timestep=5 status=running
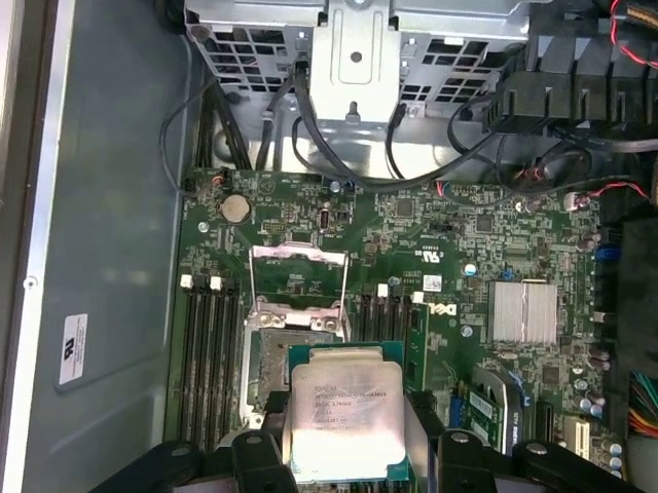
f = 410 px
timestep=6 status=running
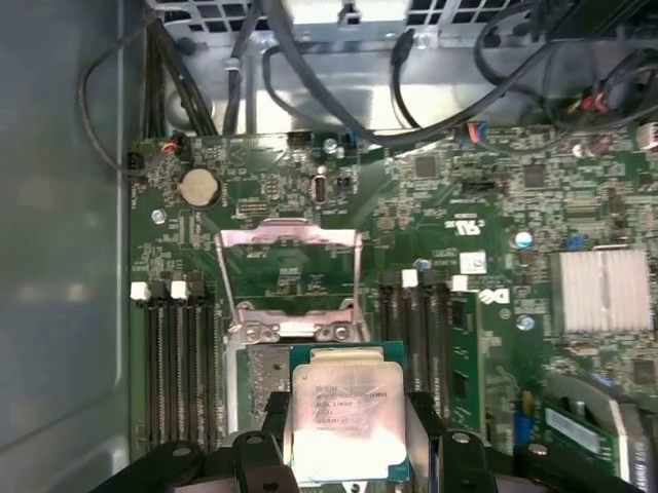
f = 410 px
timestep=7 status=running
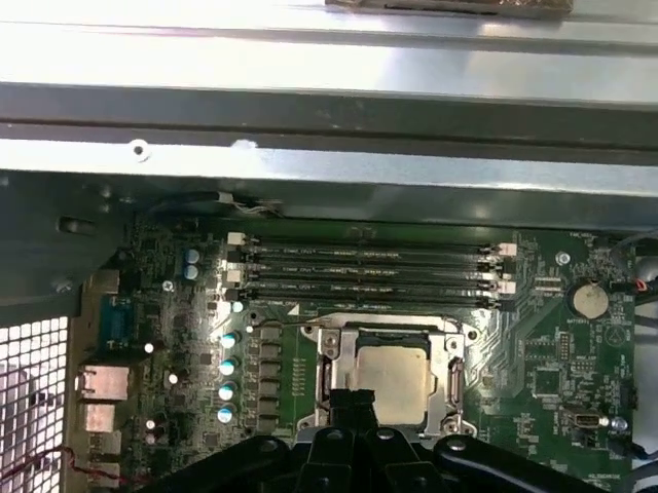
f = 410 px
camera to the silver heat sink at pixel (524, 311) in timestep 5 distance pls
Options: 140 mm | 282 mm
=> 282 mm
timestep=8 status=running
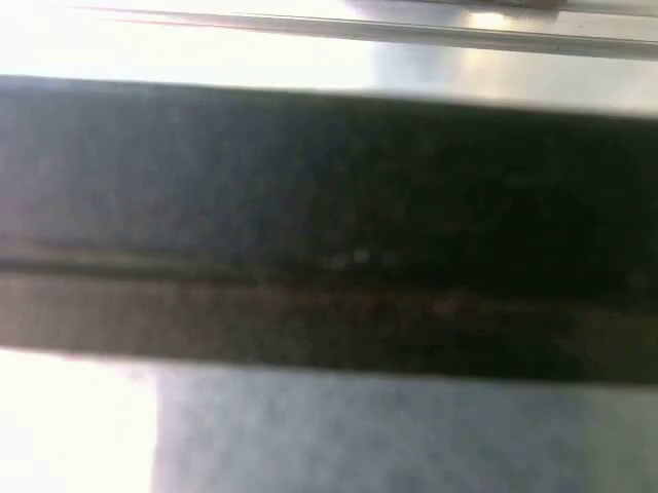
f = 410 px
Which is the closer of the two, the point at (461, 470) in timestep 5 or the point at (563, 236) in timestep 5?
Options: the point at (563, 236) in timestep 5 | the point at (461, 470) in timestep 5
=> the point at (461, 470) in timestep 5
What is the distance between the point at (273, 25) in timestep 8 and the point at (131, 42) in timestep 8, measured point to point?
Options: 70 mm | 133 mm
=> 70 mm
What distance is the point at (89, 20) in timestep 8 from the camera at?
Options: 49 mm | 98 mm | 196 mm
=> 196 mm
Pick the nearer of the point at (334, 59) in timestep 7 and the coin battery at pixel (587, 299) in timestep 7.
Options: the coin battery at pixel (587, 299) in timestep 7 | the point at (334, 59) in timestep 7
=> the coin battery at pixel (587, 299) in timestep 7
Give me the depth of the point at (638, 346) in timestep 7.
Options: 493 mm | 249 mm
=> 249 mm
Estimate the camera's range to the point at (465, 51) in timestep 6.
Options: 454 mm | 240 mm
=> 240 mm
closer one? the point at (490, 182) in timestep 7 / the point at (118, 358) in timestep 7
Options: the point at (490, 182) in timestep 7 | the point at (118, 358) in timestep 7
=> the point at (490, 182) in timestep 7
